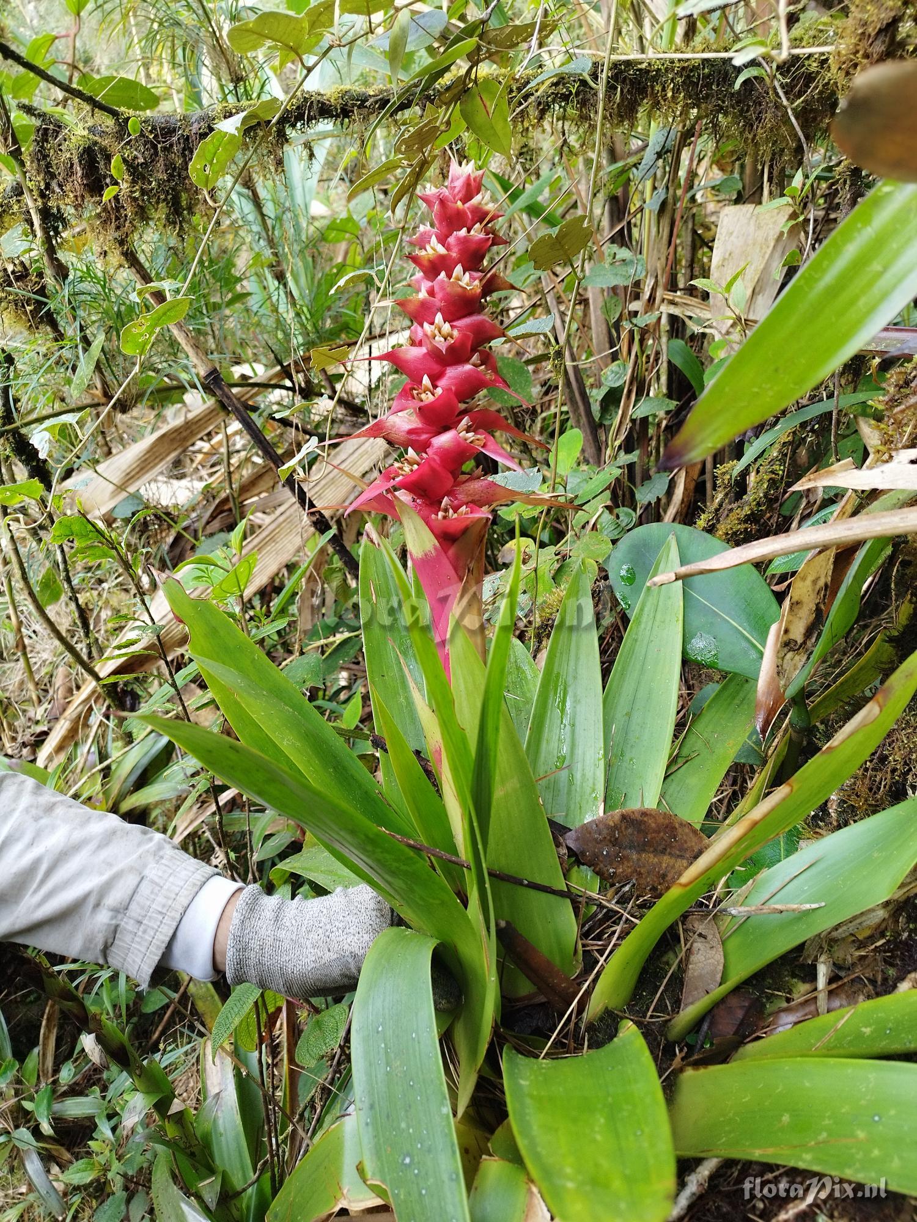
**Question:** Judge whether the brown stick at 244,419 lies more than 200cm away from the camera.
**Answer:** No

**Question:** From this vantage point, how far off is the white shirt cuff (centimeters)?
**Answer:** 66.4cm

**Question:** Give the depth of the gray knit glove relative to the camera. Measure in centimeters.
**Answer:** 61.0cm

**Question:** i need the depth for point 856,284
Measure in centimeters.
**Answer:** 34.5cm

